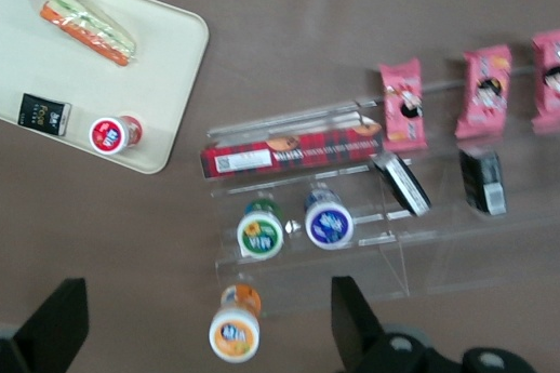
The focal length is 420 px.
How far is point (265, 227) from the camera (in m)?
0.495
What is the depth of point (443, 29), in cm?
61.2
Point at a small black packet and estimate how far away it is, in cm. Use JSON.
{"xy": [41, 115], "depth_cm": 66.3}
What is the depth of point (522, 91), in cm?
60.6
